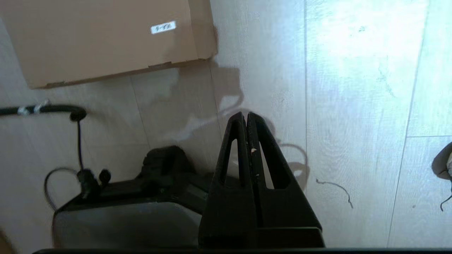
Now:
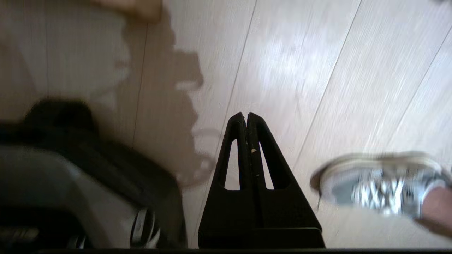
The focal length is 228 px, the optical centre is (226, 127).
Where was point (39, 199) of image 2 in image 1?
[170, 240]
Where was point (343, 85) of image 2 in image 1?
[445, 43]
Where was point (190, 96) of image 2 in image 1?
[263, 114]
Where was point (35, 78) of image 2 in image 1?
[137, 136]
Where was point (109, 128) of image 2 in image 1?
[202, 161]
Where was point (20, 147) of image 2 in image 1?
[147, 203]
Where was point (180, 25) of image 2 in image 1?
[238, 50]
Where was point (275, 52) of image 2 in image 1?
[343, 39]
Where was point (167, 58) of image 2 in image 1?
[234, 85]
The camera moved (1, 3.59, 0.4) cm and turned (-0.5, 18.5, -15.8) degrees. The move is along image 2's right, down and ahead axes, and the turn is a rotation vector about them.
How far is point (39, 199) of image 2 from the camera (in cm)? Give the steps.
Same point in image 1: (170, 240)
Lens distortion: small
With the camera's turn undone = (170, 240) rotated by (0.5, -18.5, 15.8) degrees = (47, 223)
Parallax in y = 223 − 199 = 24 px
Pixels from centre = 223 − 127 = 96 px
Depth = (focal length × move down − pixels from centre × move ahead) / parallax = (228 × 3.59 − 96 × 0.4) / 24 = (818.52 − 38.4) / 24 = 780.12 / 24 = 32.5 cm
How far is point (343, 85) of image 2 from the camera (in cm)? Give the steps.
Same point in image 1: (445, 43)
Lens distortion: small
With the camera's turn undone = (445, 43) rotated by (0.5, -18.5, 15.8) degrees = (345, 100)
Parallax in y = 100 − 85 = 15 px
Pixels from centre = 100 − 127 = -27 px
Depth = (focal length × move down − pixels from centre × move ahead) / parallax = (228 × 3.59 − (-27) × 0.4) / 15 = (818.52 − (-10.8)) / 15 = 829.32 / 15 = 55.3 cm
